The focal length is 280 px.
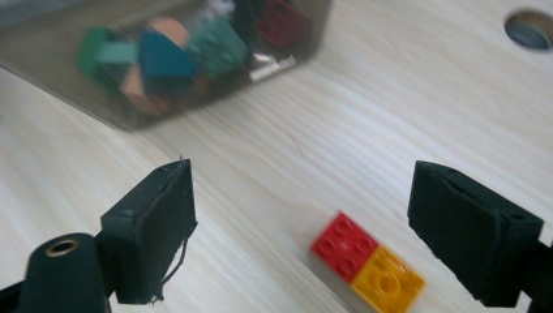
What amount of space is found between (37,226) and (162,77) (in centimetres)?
15.1

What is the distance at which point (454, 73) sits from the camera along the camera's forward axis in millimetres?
238

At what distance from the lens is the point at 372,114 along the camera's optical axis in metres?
0.229

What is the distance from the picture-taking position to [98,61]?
0.155 meters

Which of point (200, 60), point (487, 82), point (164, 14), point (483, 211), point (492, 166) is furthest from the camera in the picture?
point (487, 82)

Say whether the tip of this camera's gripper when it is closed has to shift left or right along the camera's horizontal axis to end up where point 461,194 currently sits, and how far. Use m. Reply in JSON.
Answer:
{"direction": "right", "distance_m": 0.040}

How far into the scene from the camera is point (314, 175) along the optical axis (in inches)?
8.43

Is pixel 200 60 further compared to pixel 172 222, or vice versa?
pixel 200 60

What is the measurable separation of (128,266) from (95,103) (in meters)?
0.160

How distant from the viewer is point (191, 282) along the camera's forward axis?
0.193 meters

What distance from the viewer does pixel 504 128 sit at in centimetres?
21.9

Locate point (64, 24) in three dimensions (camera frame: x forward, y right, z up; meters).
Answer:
(0.125, -0.094, 0.059)

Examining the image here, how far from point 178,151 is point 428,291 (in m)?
0.205

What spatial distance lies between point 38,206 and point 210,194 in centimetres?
13.6

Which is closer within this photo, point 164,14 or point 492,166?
point 164,14

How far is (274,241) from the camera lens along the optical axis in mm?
199

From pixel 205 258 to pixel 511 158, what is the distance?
23.7cm

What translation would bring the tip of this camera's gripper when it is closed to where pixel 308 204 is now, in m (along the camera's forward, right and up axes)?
(0.095, 0.015, -0.028)

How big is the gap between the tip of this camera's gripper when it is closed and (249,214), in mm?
105

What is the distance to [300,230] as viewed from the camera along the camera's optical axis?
0.201 meters

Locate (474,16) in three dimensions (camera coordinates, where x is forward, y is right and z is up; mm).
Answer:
(259, 182, 129)

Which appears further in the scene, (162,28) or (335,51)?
(335,51)

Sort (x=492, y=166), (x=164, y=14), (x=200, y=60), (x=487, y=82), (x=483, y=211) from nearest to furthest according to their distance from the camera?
(x=483, y=211)
(x=164, y=14)
(x=200, y=60)
(x=492, y=166)
(x=487, y=82)

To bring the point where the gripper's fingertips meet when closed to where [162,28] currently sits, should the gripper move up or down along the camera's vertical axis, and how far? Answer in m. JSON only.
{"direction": "up", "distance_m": 0.075}

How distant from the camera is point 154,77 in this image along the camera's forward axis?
7.29 inches

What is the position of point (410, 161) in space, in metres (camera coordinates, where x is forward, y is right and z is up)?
(0.214, 0.102, -0.004)

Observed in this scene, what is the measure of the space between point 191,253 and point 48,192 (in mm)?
128
